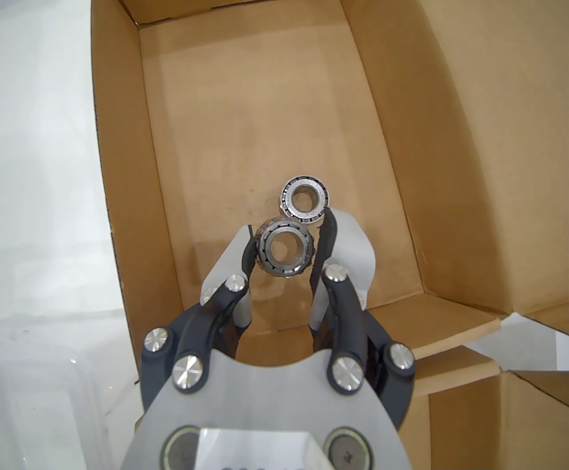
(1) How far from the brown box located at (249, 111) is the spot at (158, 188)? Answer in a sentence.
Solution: The direct distance between the spot at (158, 188) and the brown box located at (249, 111) works out to 3.9 in.
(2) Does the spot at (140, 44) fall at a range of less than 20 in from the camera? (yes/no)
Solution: Yes
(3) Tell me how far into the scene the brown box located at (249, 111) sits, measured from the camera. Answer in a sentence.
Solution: Seen from the camera, the brown box located at (249, 111) lies at a depth of 7.0 in.
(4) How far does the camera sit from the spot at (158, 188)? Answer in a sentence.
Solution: Seen from the camera, the spot at (158, 188) lies at a depth of 6.6 in.
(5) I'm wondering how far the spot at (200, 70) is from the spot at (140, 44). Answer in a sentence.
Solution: Between the spot at (140, 44) and the spot at (200, 70), the distance is 2.6 in.
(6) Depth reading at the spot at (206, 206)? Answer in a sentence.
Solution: Measured from the camera, the spot at (206, 206) is 6.8 in away.
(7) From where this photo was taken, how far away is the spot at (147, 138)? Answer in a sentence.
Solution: The distance between the camera and the spot at (147, 138) comes out to 6.6 in.
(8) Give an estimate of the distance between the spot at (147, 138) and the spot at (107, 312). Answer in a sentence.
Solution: The real-world distance between the spot at (147, 138) and the spot at (107, 312) is approximately 5.8 in.
